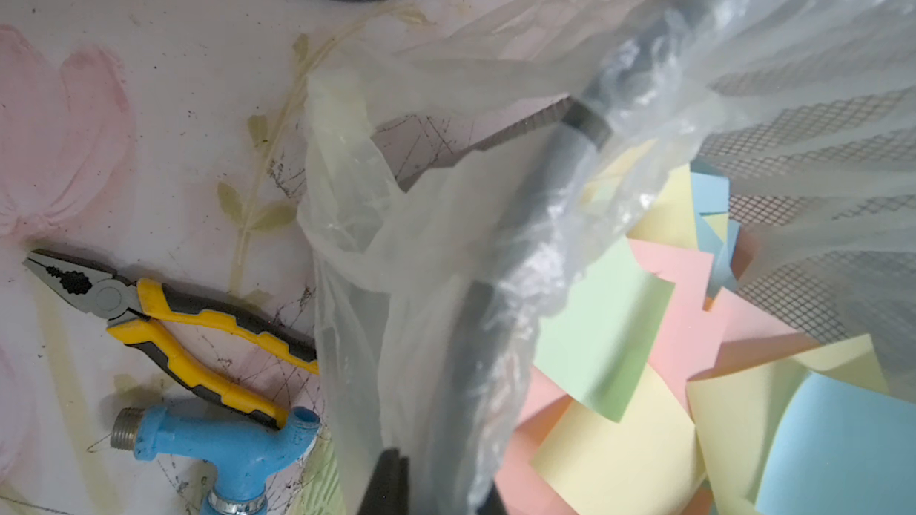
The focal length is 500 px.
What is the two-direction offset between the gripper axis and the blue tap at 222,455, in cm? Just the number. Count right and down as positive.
-11.9, 16.5
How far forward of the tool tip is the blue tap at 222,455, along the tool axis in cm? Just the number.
12.9
